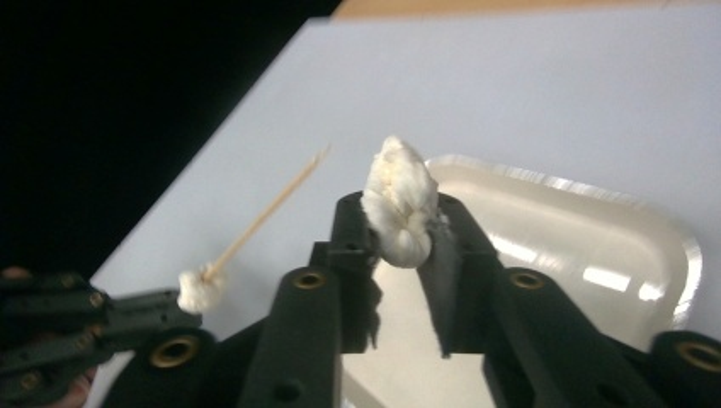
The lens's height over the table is 195 mm.
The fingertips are 107 mm off the table.
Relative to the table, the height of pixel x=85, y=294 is 108 mm.
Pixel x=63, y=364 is 104 mm above the table.
